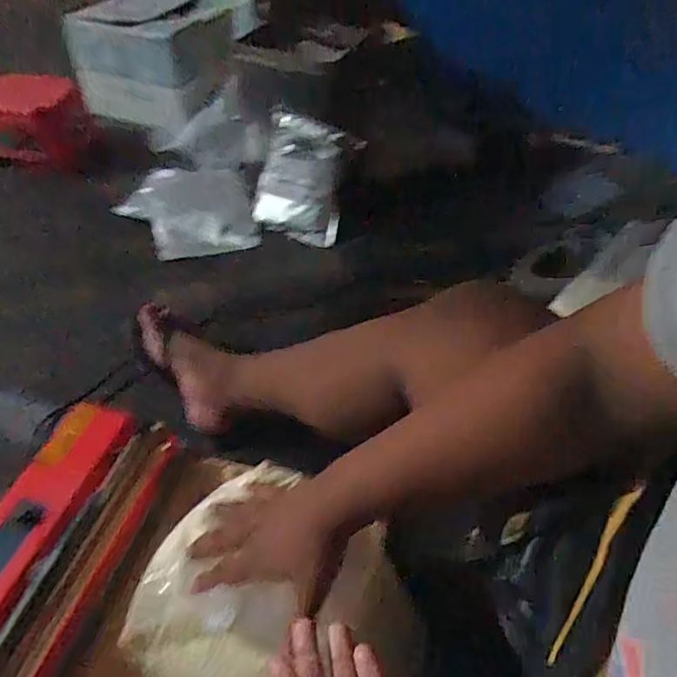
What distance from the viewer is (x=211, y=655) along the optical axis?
488 millimetres

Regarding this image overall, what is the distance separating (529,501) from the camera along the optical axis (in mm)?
432

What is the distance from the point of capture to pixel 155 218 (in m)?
1.144

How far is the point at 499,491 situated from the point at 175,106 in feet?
4.371

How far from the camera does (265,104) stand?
3.769 feet

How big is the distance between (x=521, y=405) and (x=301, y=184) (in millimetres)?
834

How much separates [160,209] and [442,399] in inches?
36.17

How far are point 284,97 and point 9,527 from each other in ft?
3.057

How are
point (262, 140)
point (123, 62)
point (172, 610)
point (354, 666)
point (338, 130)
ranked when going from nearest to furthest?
point (354, 666), point (172, 610), point (338, 130), point (262, 140), point (123, 62)

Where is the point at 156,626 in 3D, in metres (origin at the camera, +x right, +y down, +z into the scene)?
(-0.173, 0.274, 0.500)

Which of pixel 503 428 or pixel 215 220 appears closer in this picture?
pixel 503 428

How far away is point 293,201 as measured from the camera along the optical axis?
1.135 metres

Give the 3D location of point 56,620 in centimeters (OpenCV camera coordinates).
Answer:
(-31.2, 31.1, 58.1)

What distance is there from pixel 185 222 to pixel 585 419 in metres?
0.952

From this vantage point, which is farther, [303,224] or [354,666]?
[303,224]

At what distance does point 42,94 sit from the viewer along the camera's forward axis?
4.415ft

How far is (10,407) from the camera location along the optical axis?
0.824 meters

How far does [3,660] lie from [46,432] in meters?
0.375

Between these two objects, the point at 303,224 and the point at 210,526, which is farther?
the point at 303,224

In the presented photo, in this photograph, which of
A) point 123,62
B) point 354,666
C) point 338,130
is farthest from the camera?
point 123,62

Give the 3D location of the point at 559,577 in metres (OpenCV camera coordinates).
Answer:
(0.177, 0.191, 0.420)

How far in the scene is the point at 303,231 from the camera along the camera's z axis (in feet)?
3.699

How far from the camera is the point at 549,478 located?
1.394ft
